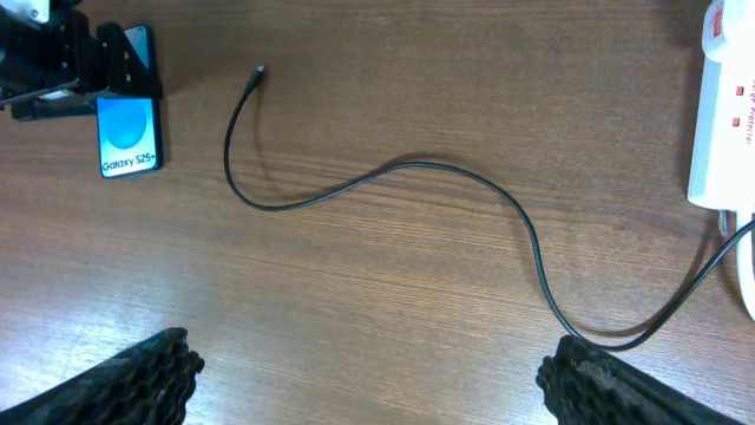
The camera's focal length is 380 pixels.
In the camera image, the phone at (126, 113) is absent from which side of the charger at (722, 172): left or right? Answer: right
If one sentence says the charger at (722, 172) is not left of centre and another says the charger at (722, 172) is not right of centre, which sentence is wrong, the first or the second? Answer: the second
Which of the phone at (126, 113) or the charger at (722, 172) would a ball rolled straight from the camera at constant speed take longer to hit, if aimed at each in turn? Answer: the phone
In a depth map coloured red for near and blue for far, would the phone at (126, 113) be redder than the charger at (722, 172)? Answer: no
